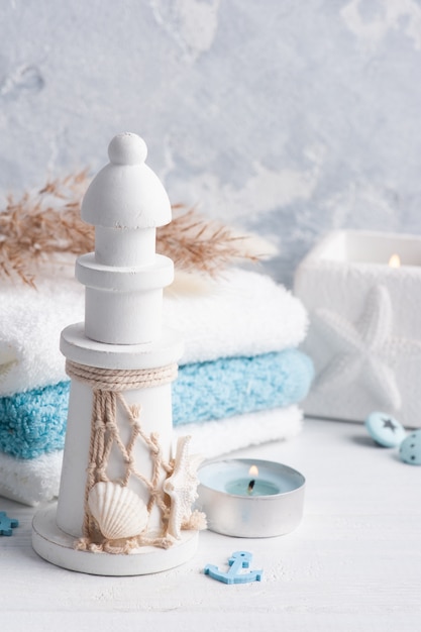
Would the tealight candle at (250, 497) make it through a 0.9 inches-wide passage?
Nope.
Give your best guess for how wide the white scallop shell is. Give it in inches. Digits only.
0.9
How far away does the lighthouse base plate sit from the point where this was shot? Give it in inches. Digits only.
20.6
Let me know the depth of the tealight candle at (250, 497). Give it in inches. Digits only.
21.9
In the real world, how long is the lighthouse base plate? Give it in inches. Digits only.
2.1
